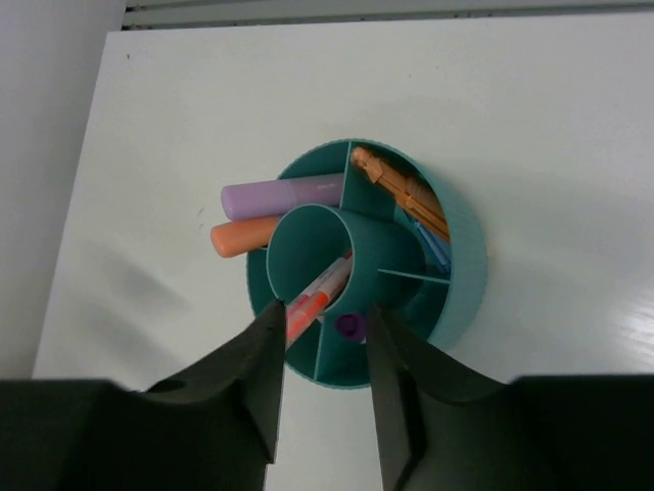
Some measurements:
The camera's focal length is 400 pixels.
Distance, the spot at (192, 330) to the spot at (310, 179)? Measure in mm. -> A straight line from the spot at (192, 330) to the spot at (310, 179) would be 274 millimetres long.
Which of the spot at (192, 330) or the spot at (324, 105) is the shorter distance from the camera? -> Between the spot at (192, 330) and the spot at (324, 105), the one closer to the camera is the spot at (324, 105).
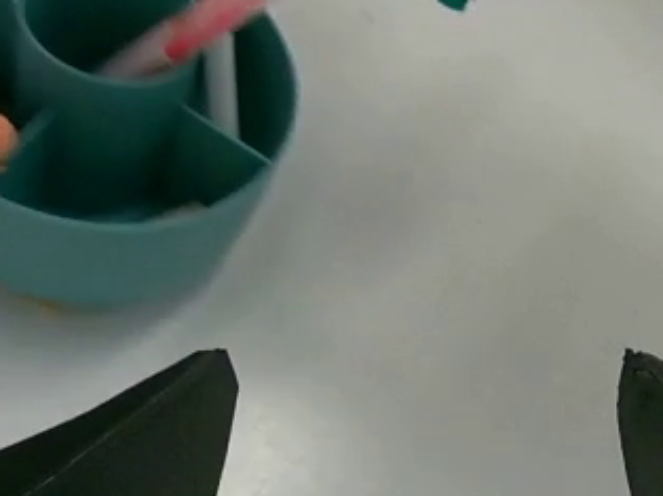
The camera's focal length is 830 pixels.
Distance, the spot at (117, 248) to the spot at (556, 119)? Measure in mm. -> A straight line from the spot at (117, 248) to the spot at (556, 119) would be 329 millimetres long.
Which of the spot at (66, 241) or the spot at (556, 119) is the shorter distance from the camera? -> Between the spot at (66, 241) and the spot at (556, 119), the one closer to the camera is the spot at (66, 241).
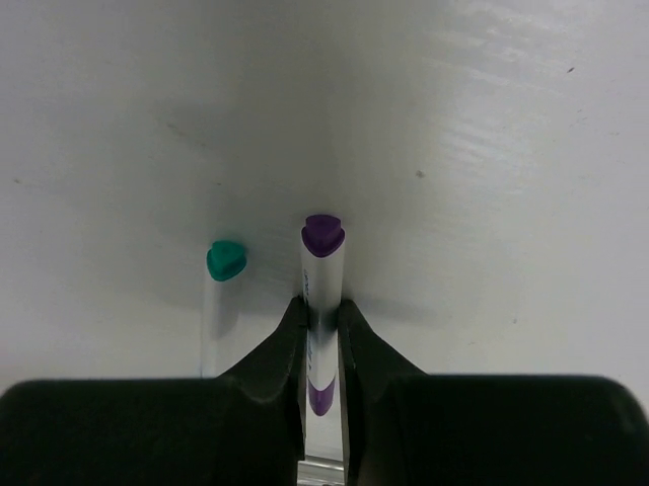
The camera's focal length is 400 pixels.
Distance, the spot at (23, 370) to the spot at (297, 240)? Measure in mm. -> A straight line from the spot at (23, 370) to the spot at (297, 240) would be 188 millimetres long.
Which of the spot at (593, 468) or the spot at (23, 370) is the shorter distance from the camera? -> Between the spot at (593, 468) and the spot at (23, 370), the one closer to the camera is the spot at (593, 468).
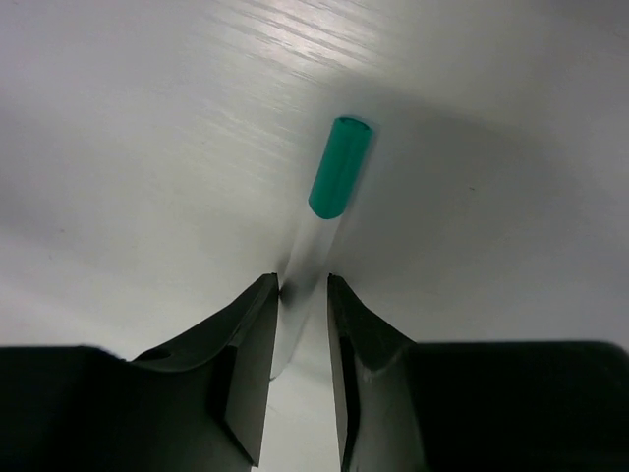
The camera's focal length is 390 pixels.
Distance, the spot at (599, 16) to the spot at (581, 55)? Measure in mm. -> A straight line from the spot at (599, 16) to the spot at (581, 55) would be 8 millimetres long.
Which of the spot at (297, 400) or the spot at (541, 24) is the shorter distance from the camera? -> Between the spot at (297, 400) and the spot at (541, 24), the one closer to the camera is the spot at (541, 24).
